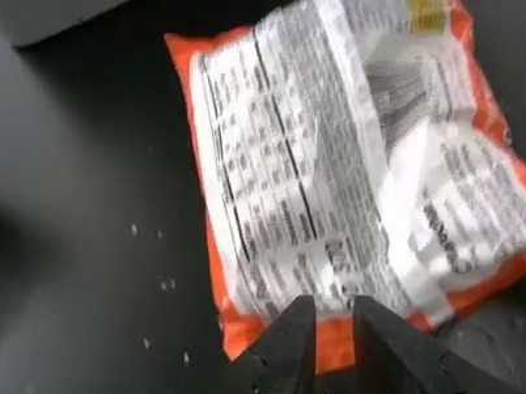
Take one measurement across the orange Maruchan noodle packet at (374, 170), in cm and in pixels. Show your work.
True size ≈ 10.1 cm
Opposite edges: (206, 213), (508, 136)
Apparent size = √((508 − 206)² + (213 − 136)²) = 312 px
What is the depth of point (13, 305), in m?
0.172
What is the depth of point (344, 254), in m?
0.122
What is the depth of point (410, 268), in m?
0.117
